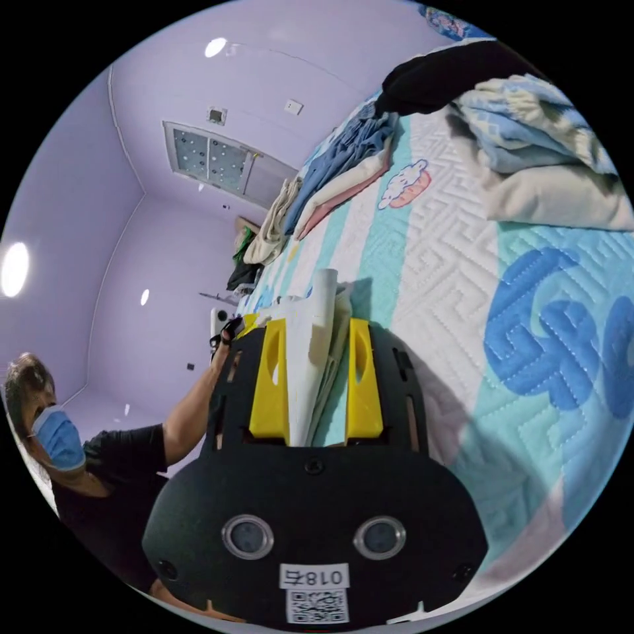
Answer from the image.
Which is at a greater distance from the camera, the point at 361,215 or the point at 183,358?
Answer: the point at 183,358
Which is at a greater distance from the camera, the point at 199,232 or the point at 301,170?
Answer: the point at 199,232
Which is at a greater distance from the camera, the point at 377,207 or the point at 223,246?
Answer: the point at 223,246
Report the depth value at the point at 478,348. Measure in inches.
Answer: 3.1 in
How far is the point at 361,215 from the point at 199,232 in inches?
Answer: 119.6 in
